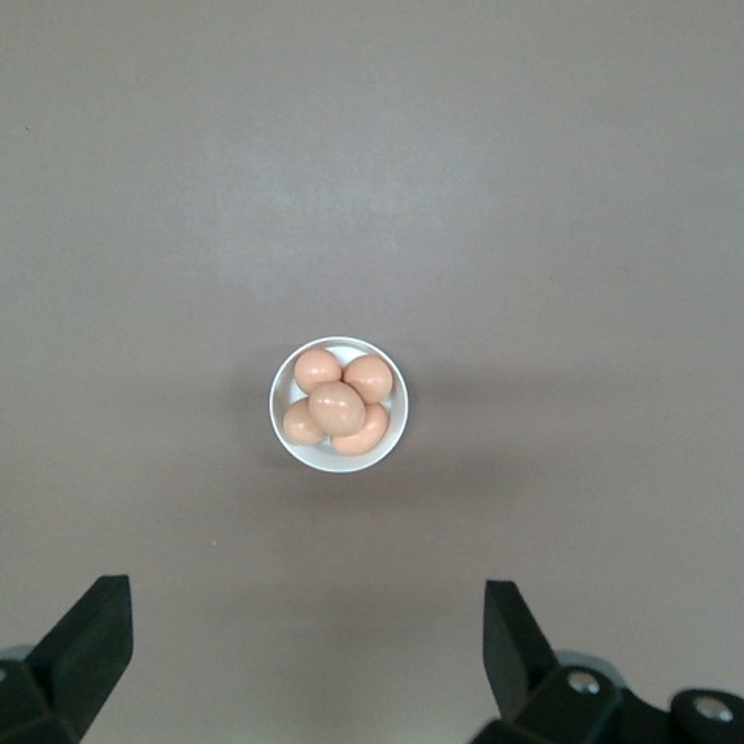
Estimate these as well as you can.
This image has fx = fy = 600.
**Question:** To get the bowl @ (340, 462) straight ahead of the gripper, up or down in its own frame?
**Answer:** down

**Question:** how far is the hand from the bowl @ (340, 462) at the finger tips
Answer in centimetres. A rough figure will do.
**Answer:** 37

